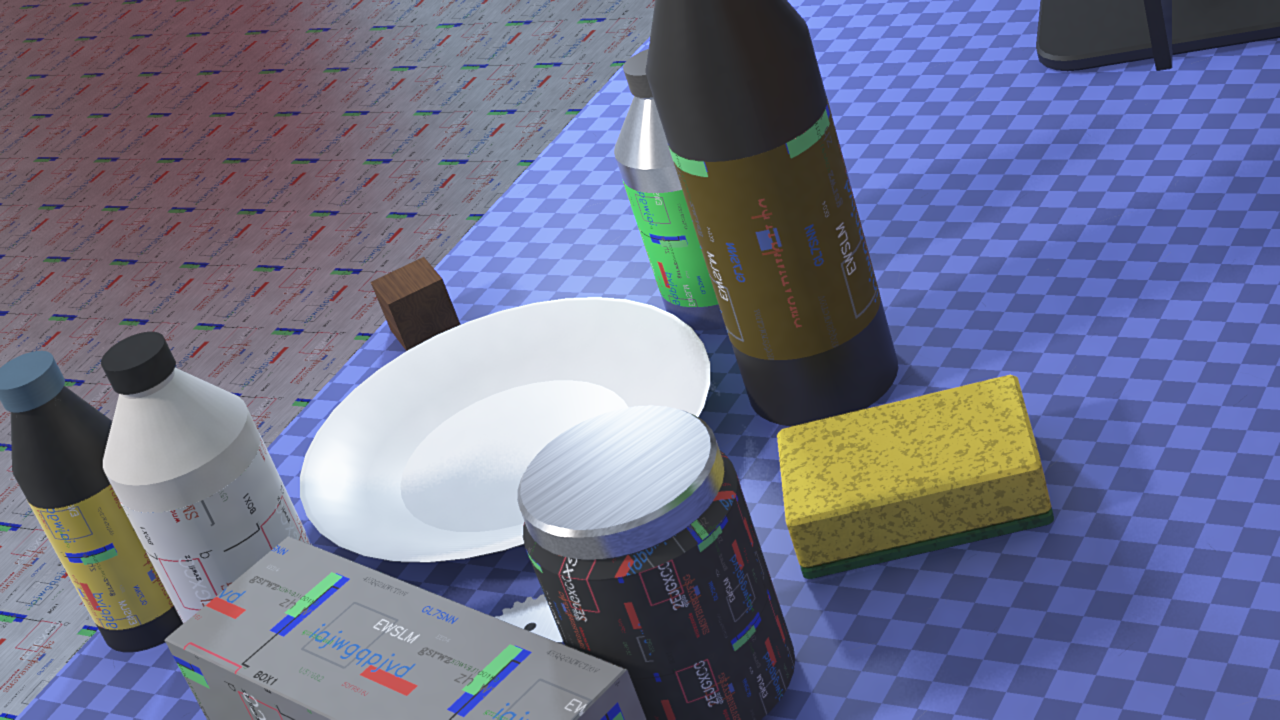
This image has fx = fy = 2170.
Can you see whether the bottle located at 191,474 or the plate located at 485,421 is farther from the camera? Answer: The plate.
Can you see whether the spot at pixel 381,556 or the block located at 415,303 is farther from the camera? Answer: The block located at 415,303.
Can you see whether the spot at pixel 674,37 or the spot at pixel 586,205 is farther from the camera? Answer: The spot at pixel 586,205.
Can you see whether the spot at pixel 60,262 or the spot at pixel 773,304 is farther from the camera? Answer: The spot at pixel 60,262.
What's the spatial distance between the plate located at 485,421 and the bottle located at 191,474? Answer: About 20.5 cm.
